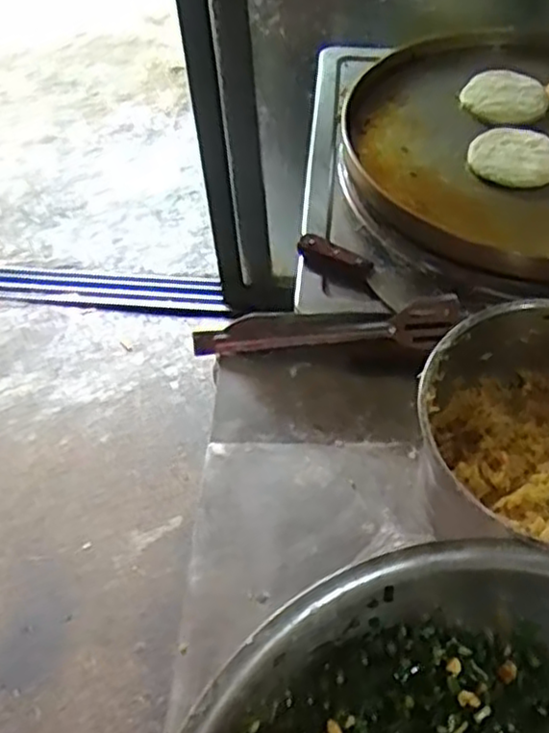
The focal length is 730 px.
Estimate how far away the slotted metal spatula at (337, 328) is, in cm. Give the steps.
Edge pixels: (193, 347), (460, 320)
Physical size ≈ 25.0 cm
Apparent size = √((460 − 193)² + (347 − 320)²) = 268 px
Distance from the camera = focal length × physical size ÷ apparent size = 730 × 25.0 ÷ 268 = 68.1 cm
